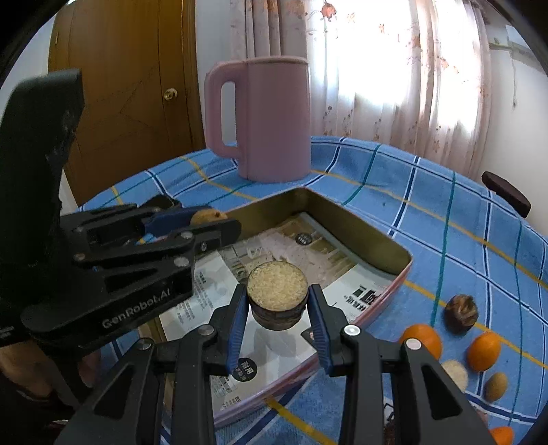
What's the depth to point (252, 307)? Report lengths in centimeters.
approximately 10.9 centimeters
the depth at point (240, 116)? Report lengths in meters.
approximately 0.298 meters
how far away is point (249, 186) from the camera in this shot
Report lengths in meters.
approximately 0.337 meters
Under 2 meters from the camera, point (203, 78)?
yep
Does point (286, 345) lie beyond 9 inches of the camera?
nope
